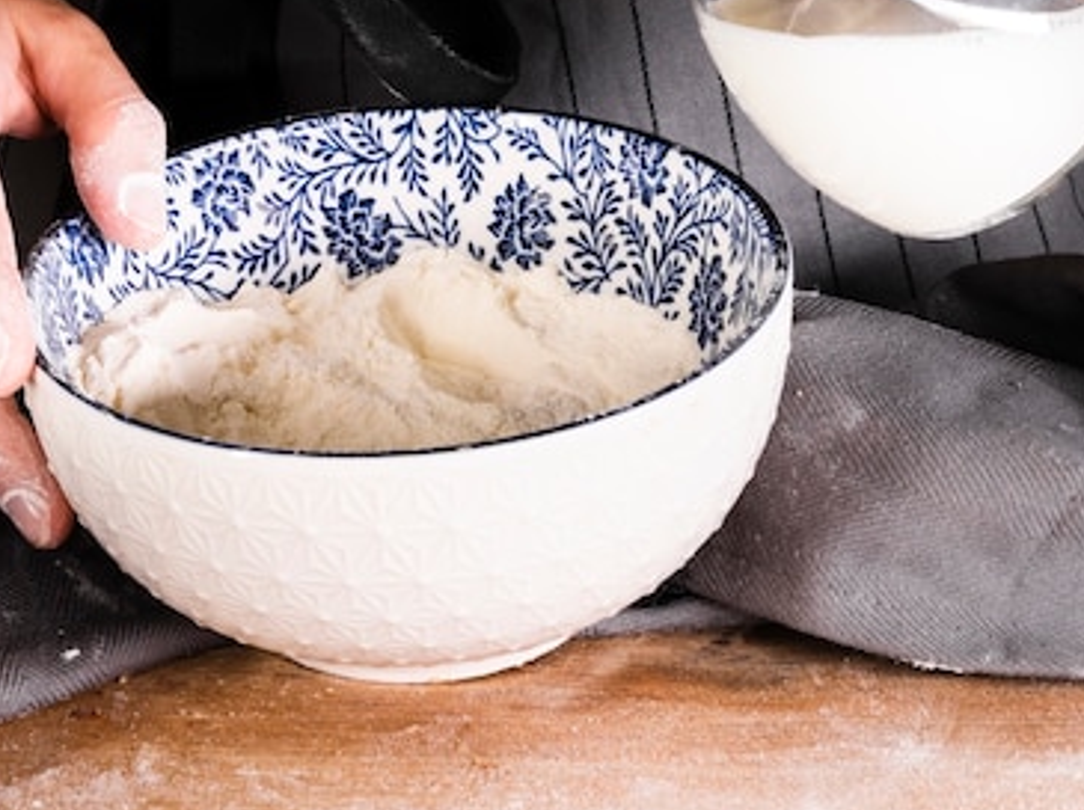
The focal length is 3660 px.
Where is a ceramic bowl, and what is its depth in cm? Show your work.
Pixel: (461, 502)
Endpoints: (57, 473), (788, 313)
Size in pixels = √((788 − 57)² + (473 − 313)²) = 748 px
Physical size ≈ 14.8 cm
Depth = focal length × physical size / size in pixels = 3660 × 14.8 / 748 = 72.4 cm
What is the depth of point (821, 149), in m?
0.766
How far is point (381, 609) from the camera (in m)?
0.711
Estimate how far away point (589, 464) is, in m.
0.698
